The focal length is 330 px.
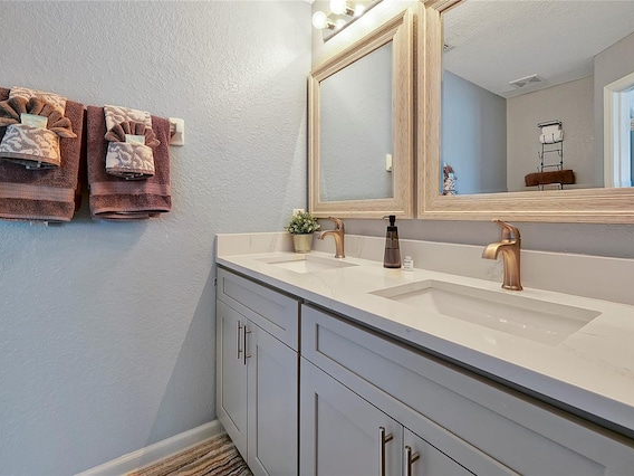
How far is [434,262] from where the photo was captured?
3.82 feet

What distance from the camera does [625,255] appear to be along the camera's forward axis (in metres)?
0.78

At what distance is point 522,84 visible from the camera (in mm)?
964

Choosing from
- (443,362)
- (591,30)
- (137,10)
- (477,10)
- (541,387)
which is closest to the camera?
(541,387)

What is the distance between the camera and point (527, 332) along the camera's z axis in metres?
0.78

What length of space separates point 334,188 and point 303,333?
909 millimetres

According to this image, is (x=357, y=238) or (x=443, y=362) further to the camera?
(x=357, y=238)

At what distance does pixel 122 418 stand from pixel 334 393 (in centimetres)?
103

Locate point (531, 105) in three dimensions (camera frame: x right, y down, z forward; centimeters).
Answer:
(63, -38, 94)

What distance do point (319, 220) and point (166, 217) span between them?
2.45 ft

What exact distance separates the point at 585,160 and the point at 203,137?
137 centimetres

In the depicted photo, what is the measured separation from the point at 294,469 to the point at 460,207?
97cm

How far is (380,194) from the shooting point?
1409mm

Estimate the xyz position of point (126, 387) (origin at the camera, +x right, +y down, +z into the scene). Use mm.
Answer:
(-768, 603, 1319)

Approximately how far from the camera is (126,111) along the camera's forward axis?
119 cm

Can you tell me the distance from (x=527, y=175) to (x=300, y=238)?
3.33 feet

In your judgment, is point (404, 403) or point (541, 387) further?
point (404, 403)

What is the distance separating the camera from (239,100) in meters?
1.54

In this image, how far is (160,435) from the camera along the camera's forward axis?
4.57 feet

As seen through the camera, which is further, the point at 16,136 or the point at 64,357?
the point at 64,357

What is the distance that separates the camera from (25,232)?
1118 mm

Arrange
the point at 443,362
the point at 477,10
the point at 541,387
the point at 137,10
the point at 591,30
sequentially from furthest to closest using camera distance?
the point at 137,10, the point at 477,10, the point at 591,30, the point at 443,362, the point at 541,387

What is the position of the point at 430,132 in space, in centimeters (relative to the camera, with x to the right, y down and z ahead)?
(41, -38, 118)
